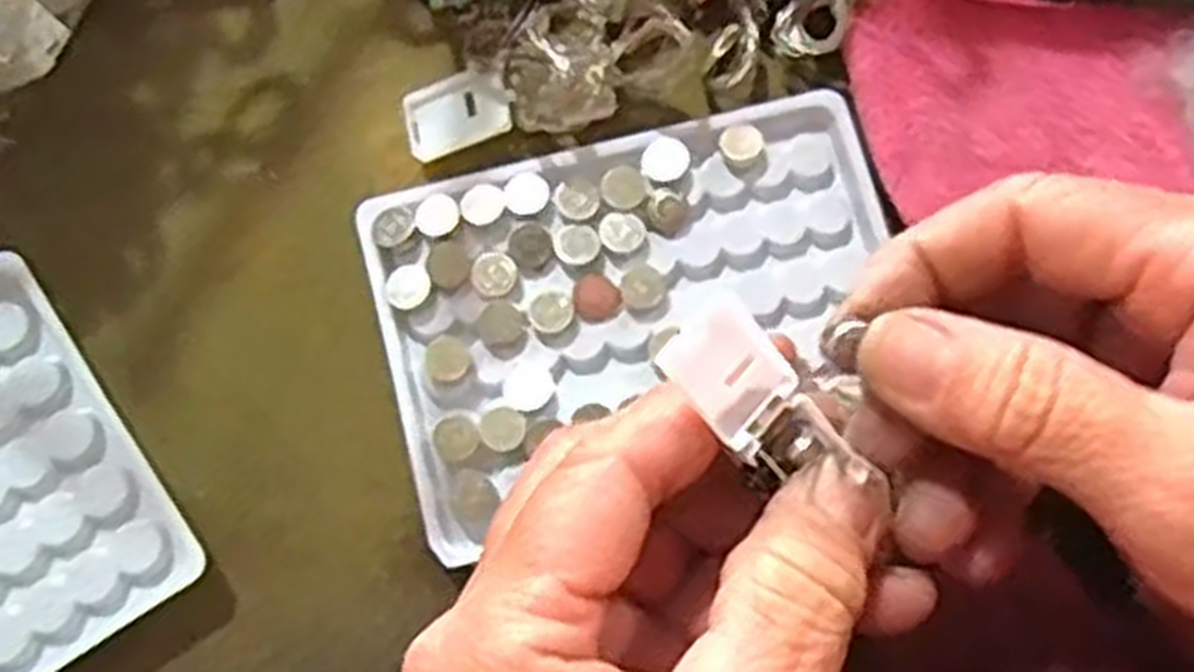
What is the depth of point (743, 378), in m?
0.218
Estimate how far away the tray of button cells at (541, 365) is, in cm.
30.1
